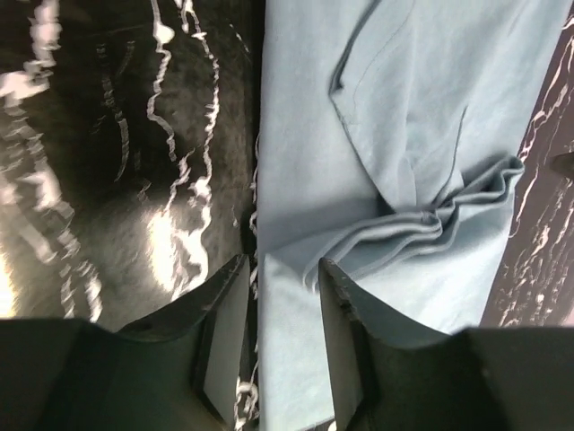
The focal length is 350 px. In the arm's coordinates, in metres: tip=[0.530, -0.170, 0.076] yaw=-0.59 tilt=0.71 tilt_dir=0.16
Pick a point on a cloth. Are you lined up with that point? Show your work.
Cloth: at (397, 102)
Going straight down, the gripper lands at: (231, 219)
Gap right in the picture ≈ 0.095 m
Gap up in the picture ≈ 0.060 m
Picture right, in the arm's axes = (cos(yaw), sin(yaw)) = (cos(-0.59), sin(-0.59)) = (0.831, -0.556)
Picture up, in the arm's axes = (-sin(yaw), cos(yaw)) = (0.556, 0.831)
Move = gap right × picture right + gap up × picture up = 0.095 × (0.831, -0.556) + 0.060 × (0.556, 0.831) = (0.112, -0.003) m
Goal = tip + move = (0.530, -0.170) + (0.112, -0.003) = (0.642, -0.173) m
Length of the move = √(0.112² + (-0.003)²) = 0.112 m
Lined up (within 0.02 m)? 0.112 ≥ 0.02, so no
